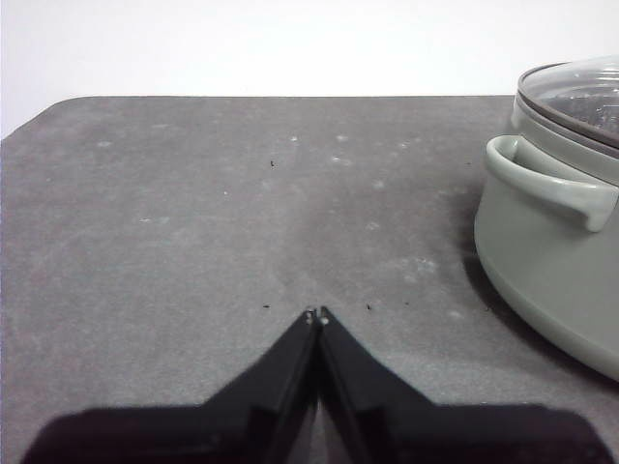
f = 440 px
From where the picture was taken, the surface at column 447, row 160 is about 52.8 cm away.
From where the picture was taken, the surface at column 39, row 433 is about 22.7 cm away.
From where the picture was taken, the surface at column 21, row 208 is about 41.6 cm away.
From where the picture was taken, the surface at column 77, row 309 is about 30.3 cm away.
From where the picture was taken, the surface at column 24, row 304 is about 30.6 cm away.
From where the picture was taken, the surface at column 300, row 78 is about 74.5 cm away.
